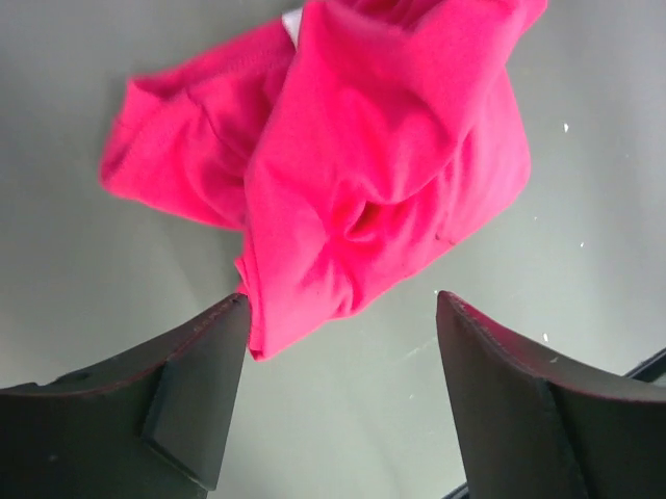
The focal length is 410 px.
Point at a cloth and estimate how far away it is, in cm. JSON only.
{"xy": [357, 151], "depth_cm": 18.4}
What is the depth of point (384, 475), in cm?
35.3
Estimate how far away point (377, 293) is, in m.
0.23
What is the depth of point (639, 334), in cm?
43.1
